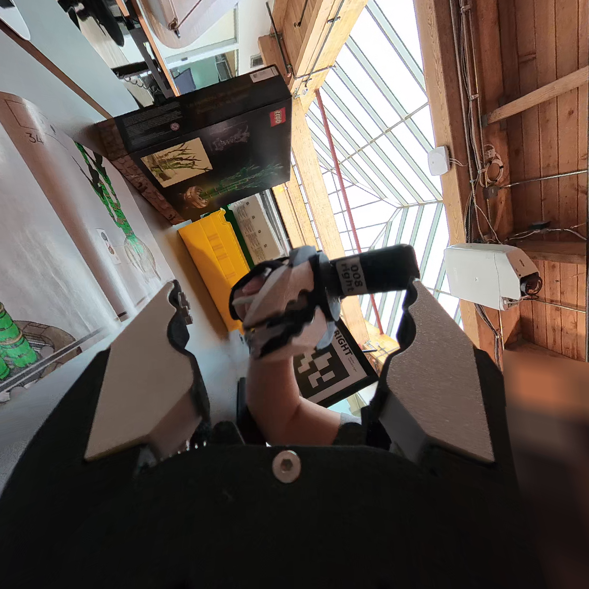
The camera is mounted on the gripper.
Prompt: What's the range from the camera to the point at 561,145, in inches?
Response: 78.5 in

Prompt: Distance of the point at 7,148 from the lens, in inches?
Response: 6.2 in

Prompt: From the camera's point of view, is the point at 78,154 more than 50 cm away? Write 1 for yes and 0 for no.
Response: 0

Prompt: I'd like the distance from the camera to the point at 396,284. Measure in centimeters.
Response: 23.8 cm

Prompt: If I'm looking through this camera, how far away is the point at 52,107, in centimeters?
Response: 24.2 cm

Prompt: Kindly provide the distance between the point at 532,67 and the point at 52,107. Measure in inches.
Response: 126.1 in

